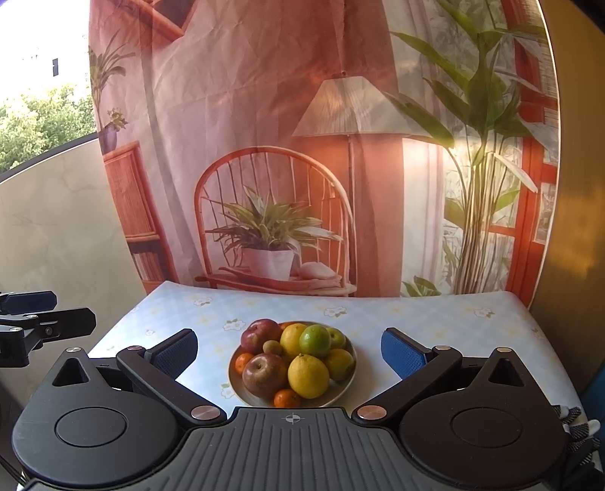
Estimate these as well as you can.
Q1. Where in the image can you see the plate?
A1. (x=342, y=390)

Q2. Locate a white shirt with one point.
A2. I don't see a white shirt.

